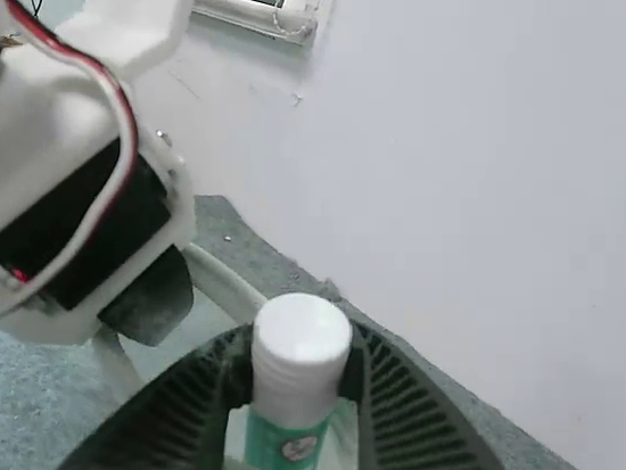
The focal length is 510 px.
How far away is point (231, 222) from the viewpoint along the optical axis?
0.684 metres

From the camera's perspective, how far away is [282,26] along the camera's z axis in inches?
25.03

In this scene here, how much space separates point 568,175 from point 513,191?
0.047 meters

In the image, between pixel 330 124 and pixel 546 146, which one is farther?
pixel 330 124

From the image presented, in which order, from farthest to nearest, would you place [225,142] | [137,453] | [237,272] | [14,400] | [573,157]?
[225,142] → [237,272] → [573,157] → [14,400] → [137,453]

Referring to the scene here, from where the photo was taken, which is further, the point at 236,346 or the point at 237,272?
the point at 237,272

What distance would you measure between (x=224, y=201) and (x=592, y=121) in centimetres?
48.0

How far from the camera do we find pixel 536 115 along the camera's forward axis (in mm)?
448

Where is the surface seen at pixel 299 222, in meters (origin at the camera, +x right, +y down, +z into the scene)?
(-0.017, -0.016, 0.655)

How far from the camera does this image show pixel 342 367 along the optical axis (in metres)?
0.115

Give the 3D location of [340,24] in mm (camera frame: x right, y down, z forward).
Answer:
(32, -239, 585)

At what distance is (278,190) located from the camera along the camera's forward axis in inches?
26.68

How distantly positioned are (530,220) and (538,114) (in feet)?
0.300

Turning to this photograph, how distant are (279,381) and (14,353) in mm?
343

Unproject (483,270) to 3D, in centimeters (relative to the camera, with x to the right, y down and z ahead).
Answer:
(16.2, 3.4, 49.2)

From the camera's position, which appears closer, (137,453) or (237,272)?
(137,453)

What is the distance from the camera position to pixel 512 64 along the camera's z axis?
459mm

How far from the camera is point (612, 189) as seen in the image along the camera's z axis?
41.3cm

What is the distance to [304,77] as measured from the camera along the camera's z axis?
629 millimetres

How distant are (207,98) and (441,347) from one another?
0.491 metres

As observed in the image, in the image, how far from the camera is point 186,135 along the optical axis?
0.811m

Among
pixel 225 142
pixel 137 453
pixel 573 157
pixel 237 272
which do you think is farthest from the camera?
pixel 225 142

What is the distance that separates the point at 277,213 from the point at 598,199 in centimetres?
38.2
